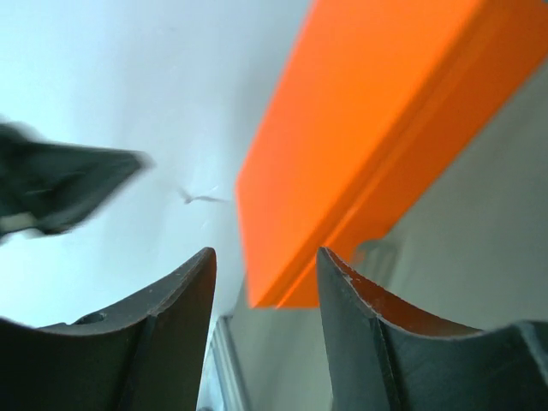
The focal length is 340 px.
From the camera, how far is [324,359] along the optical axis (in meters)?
0.35

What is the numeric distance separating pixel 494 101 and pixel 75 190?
0.30 m

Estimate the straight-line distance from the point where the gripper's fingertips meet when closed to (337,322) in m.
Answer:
0.05

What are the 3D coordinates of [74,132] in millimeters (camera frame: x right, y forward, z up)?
(-300, 498, 114)

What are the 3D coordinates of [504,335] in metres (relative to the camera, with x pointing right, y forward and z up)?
(0.025, 0.035, -0.013)

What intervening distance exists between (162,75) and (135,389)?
0.52 metres

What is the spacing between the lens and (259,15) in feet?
1.64

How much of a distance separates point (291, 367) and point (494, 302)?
0.28 metres

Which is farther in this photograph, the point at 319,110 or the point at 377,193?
the point at 319,110

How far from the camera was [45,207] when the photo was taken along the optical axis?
245 millimetres

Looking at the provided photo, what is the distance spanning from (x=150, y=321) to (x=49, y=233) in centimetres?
24.2

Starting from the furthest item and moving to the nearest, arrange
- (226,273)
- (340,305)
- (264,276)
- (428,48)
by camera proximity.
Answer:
1. (226,273)
2. (264,276)
3. (428,48)
4. (340,305)

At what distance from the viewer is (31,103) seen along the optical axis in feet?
1.53

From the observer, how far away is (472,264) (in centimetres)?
21.5

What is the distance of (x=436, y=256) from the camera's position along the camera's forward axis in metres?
0.24

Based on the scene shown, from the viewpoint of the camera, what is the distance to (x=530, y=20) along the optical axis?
0.17m

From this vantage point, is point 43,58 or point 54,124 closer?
point 43,58

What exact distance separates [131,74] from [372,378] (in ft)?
1.74

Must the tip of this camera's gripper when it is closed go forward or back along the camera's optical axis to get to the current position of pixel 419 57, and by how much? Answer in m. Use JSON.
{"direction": "forward", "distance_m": 0.041}

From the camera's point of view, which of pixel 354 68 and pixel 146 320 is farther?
pixel 354 68

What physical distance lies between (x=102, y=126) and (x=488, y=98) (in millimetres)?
499

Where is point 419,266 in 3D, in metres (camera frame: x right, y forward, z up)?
(0.110, 0.254, -0.044)

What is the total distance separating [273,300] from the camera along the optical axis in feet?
1.11

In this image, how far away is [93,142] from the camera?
0.51m

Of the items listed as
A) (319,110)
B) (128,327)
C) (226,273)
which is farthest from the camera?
(226,273)

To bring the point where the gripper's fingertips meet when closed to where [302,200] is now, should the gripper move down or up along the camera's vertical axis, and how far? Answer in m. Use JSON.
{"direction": "up", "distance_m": 0.027}

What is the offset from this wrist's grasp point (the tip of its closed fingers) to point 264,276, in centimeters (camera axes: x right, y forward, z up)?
(-0.6, 18.9, -4.9)
